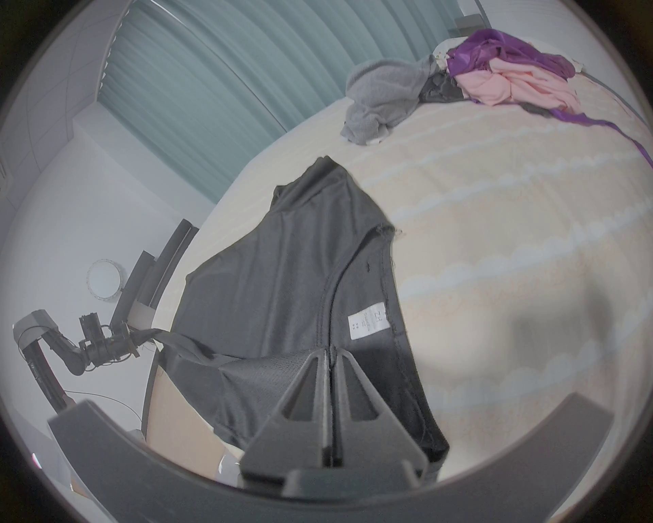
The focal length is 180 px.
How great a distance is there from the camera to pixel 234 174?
1.82 meters

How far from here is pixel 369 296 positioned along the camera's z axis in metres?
0.14

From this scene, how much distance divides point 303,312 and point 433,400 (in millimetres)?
126

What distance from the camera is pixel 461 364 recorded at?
0.08 metres

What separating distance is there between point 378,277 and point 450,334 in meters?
0.07

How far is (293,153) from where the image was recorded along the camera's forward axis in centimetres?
53.2

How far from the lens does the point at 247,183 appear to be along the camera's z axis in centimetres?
71.3

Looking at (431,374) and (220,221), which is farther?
(220,221)

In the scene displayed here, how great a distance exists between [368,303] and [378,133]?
28.4cm

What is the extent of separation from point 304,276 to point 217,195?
105.05 inches

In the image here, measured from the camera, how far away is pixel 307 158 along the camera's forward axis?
1.342 ft

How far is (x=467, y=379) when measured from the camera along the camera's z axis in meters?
0.07

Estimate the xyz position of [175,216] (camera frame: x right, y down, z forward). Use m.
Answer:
(-2.009, -0.605, 1.859)

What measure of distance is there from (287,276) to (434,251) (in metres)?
0.15

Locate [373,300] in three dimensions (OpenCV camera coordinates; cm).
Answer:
(3.7, 3.0, 13.4)

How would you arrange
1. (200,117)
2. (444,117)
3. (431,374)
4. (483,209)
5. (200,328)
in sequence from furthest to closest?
(200,117)
(200,328)
(444,117)
(483,209)
(431,374)

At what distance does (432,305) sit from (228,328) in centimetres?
24.7

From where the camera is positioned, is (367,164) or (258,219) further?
(258,219)

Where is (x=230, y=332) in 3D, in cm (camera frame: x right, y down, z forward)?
(-13.1, 9.8, 21.3)

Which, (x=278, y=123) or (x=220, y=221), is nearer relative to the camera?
(x=220, y=221)

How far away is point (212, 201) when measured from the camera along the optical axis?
2279 mm

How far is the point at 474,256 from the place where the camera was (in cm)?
10.4

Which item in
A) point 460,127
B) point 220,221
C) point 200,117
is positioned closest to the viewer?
point 460,127
